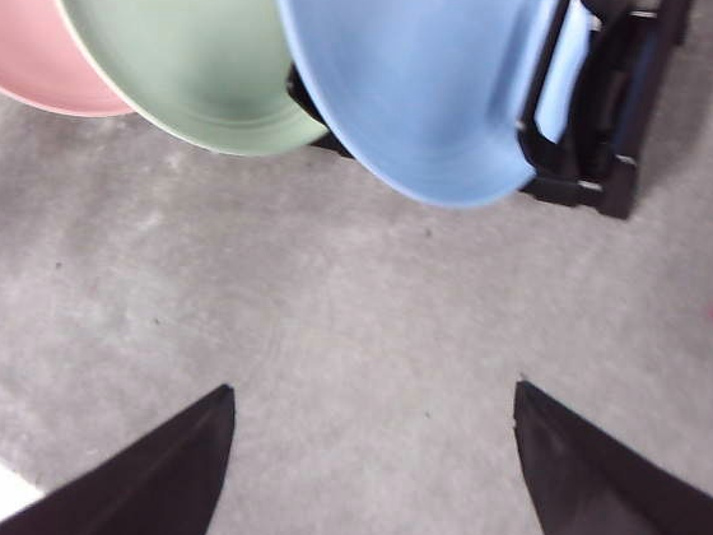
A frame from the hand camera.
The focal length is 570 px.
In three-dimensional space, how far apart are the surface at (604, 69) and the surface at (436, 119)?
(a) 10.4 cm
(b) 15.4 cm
a
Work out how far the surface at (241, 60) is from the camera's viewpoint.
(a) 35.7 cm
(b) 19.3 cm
a
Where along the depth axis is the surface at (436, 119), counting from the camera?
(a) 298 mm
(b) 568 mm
a
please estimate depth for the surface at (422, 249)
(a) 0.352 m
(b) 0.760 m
a
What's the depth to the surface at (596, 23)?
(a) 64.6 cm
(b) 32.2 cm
b
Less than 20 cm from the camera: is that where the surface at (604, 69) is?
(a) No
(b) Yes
a
